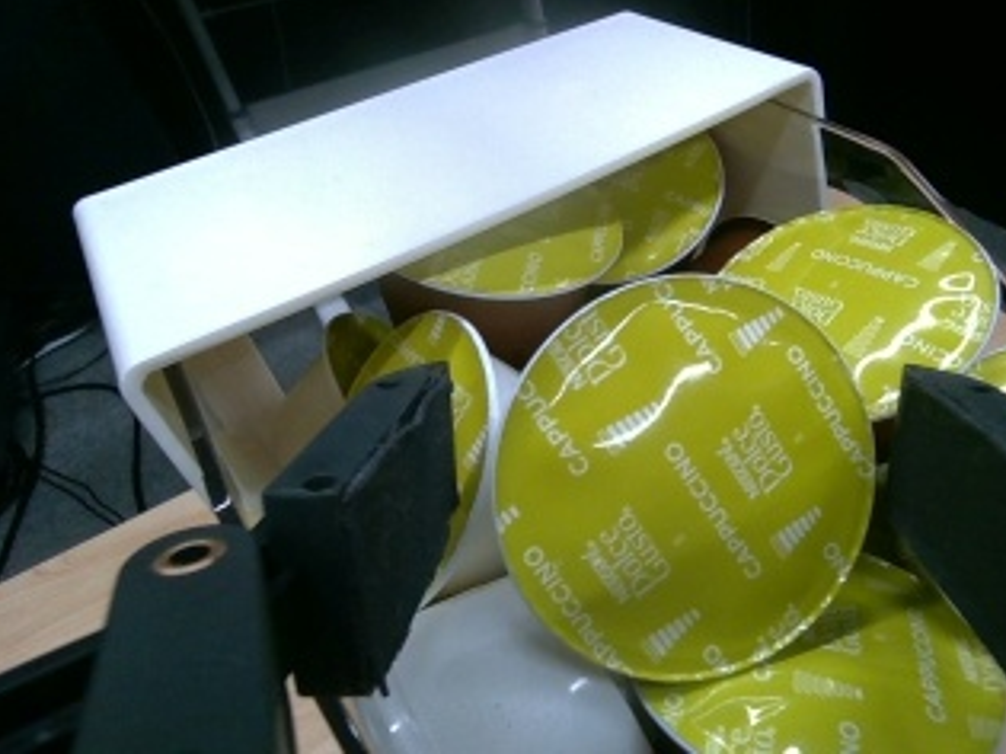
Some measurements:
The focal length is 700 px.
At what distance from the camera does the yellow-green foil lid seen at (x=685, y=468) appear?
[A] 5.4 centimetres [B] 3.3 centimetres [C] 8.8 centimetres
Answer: C
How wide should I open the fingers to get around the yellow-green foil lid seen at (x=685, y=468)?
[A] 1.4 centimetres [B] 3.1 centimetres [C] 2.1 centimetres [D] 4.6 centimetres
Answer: D
